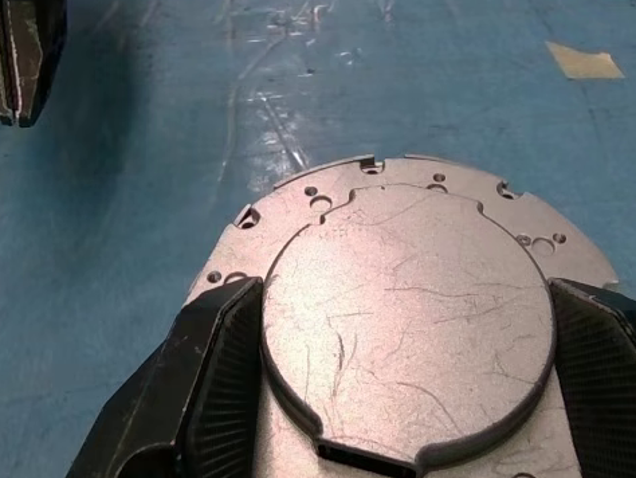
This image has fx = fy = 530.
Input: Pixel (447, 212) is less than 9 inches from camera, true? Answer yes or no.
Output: Yes
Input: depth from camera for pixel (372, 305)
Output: That's 3.7 inches.
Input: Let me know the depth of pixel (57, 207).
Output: The camera is 6.9 inches from pixel (57, 207).
